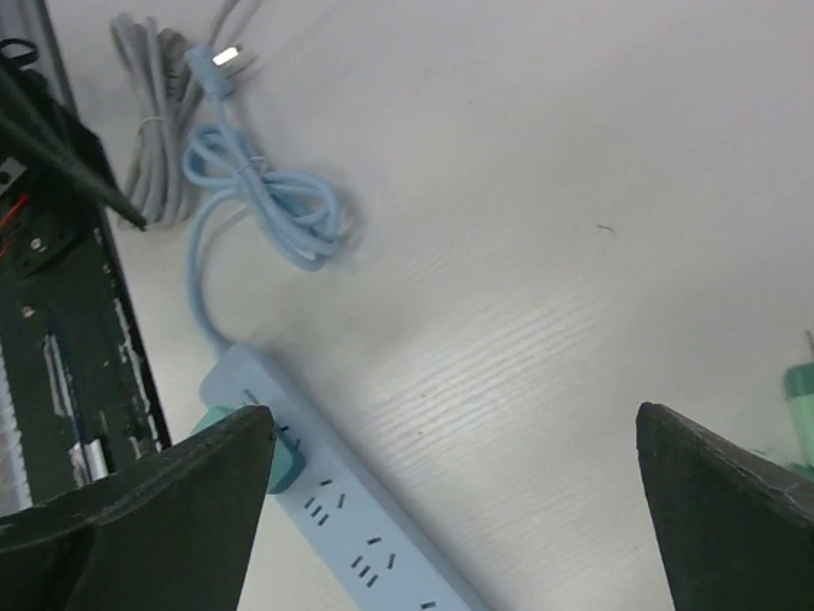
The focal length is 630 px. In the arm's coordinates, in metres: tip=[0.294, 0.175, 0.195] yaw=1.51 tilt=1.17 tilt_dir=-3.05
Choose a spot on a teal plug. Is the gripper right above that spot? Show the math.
Teal plug: at (296, 462)
Spot straight below the gripper: (575, 465)
Gap right in the image ≈ -0.142 m
Gap up in the image ≈ 0.001 m
Image right, in the arm's axes = (cos(yaw), sin(yaw)) = (cos(1.51), sin(1.51)) = (0.061, 0.998)
Image up, in the arm's axes = (-sin(yaw), cos(yaw)) = (-0.998, 0.061)
Move = gap right × image right + gap up × image up = -0.142 × (0.061, 0.998) + 0.001 × (-0.998, 0.061) = (-0.010, -0.142) m
Target = tip + move = (0.294, 0.175) + (-0.010, -0.142) = (0.284, 0.033) m
Distance to move = √((-0.010)² + (-0.142)²) = 0.142 m
Lined up (within 0.02 m)? 0.142 ≥ 0.02, so no
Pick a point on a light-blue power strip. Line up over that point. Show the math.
Light-blue power strip: at (424, 608)
Spot straight below the gripper: (575, 465)
Gap right in the image ≈ -0.072 m
Gap up in the image ≈ -0.068 m
Image right, in the arm's axes = (cos(yaw), sin(yaw)) = (cos(1.51), sin(1.51)) = (0.061, 0.998)
Image up, in the arm's axes = (-sin(yaw), cos(yaw)) = (-0.998, 0.061)
Move = gap right × image right + gap up × image up = -0.072 × (0.061, 0.998) + (-0.068) × (-0.998, 0.061) = (0.063, -0.076) m
Target = tip + move = (0.294, 0.175) + (0.063, -0.076) = (0.357, 0.099) m
Distance to move = √(0.063² + (-0.076)²) = 0.099 m
Lined up already (within 0.02 m)? 0.099 ≥ 0.02, so no
